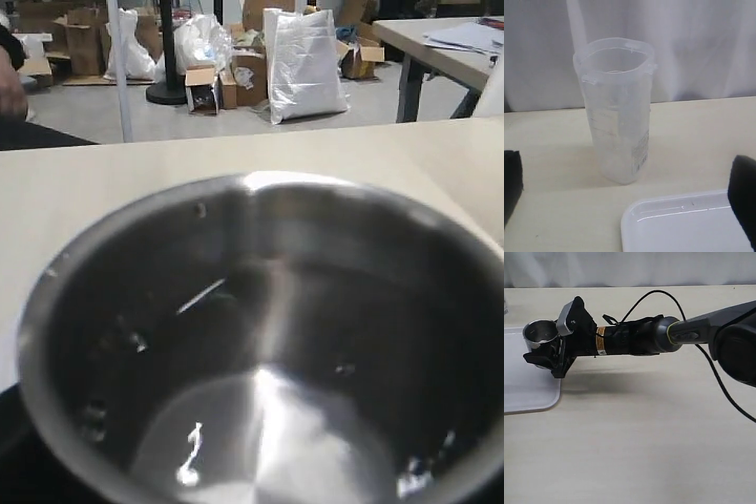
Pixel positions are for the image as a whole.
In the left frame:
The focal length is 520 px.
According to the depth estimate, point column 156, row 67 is 3.0 meters from the camera.
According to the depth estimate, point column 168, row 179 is 0.4 meters from the camera.
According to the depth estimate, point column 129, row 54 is 2.9 meters from the camera.
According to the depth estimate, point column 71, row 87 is 3.0 meters from the camera.
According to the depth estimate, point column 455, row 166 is 0.4 meters from the camera.
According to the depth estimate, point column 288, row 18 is 2.4 meters from the camera.
